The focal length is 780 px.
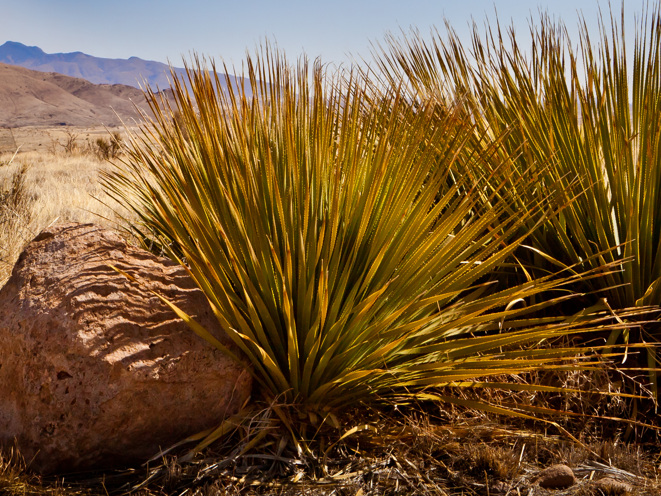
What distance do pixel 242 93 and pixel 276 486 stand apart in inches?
51.9

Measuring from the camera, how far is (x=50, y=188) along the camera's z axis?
998 centimetres

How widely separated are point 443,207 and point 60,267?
1.30 m

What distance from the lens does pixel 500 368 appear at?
265 cm

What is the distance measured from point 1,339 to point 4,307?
0.12 m

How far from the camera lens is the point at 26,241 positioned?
561 centimetres

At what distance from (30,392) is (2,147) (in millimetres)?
33639

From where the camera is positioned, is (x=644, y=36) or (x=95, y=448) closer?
(x=95, y=448)

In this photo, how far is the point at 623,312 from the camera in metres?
2.93

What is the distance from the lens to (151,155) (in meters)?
2.89

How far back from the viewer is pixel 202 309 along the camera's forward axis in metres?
2.68

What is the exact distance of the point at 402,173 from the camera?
2.58 metres

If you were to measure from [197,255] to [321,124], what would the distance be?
0.59m

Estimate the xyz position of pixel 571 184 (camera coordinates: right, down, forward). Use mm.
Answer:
(791, -220, 2994)

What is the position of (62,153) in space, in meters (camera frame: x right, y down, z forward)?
(-7.46, -2.68, 20.95)

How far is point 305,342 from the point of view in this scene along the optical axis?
2.58 meters

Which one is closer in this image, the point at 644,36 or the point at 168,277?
the point at 168,277

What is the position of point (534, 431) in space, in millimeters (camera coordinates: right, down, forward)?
(677, 643, 3001)

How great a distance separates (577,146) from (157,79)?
1553 millimetres

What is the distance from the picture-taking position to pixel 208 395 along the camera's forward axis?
8.53 ft

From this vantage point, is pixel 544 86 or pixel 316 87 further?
pixel 544 86
